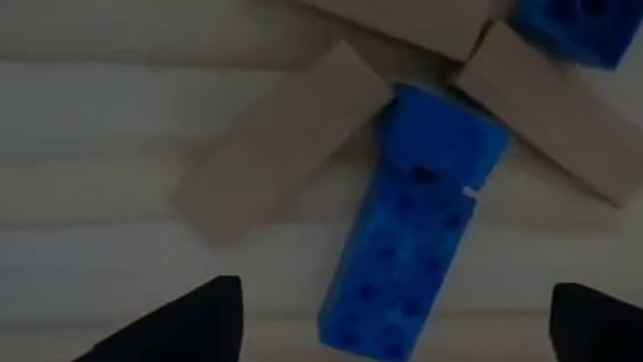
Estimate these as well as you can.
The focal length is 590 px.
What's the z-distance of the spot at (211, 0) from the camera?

About 19 centimetres from the camera.

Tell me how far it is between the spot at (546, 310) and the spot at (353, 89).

roughly 11 centimetres

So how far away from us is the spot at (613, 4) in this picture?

Depth: 17 centimetres.

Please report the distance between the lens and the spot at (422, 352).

Roughly 22 centimetres.

